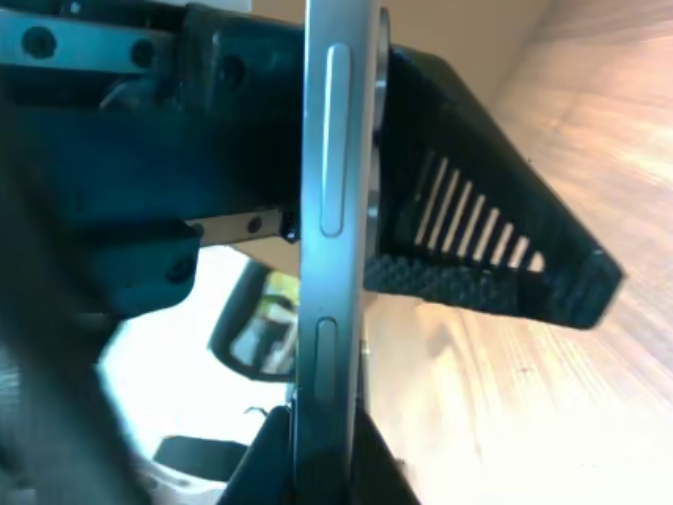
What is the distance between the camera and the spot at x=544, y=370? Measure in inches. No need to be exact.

15 inches

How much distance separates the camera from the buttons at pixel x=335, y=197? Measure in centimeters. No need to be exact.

6 centimeters

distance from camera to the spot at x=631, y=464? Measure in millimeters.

281 millimeters

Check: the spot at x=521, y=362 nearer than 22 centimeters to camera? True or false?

false

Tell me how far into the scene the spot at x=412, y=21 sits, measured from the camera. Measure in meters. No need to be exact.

0.73 meters

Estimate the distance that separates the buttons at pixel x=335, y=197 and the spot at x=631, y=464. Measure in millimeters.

297 millimeters

